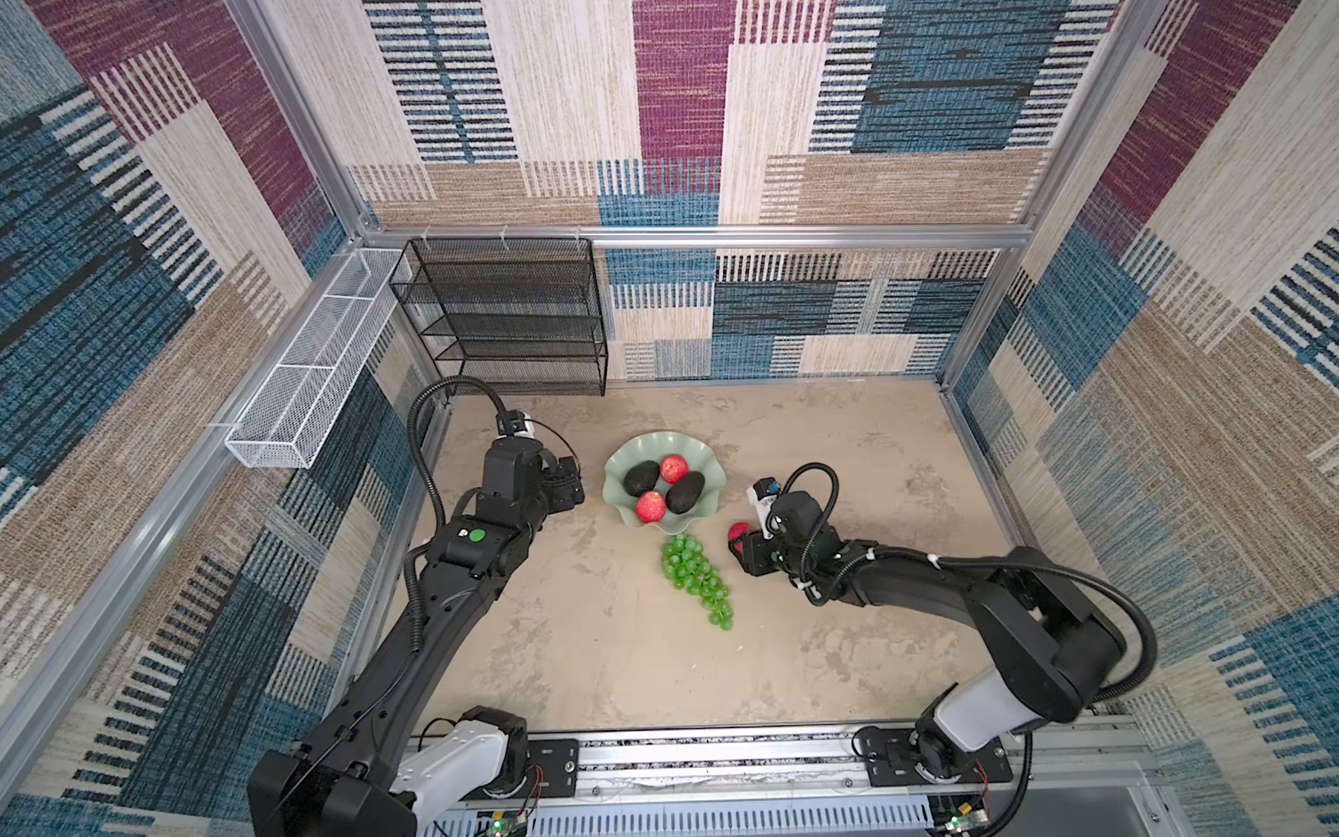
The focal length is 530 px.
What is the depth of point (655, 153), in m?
0.86
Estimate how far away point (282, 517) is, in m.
0.77
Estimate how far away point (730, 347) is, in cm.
120.4
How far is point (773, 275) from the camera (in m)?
1.07
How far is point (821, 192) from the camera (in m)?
0.93
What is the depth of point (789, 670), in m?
0.84
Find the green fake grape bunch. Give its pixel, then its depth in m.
(684, 562), 0.904 m
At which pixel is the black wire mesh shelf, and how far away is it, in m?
(496, 315), 1.126 m
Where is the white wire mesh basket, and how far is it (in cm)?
(284, 426), 71.2 cm
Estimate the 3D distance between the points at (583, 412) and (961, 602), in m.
0.87
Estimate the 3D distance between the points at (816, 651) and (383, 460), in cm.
87.3
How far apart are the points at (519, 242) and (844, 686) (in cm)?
91.8
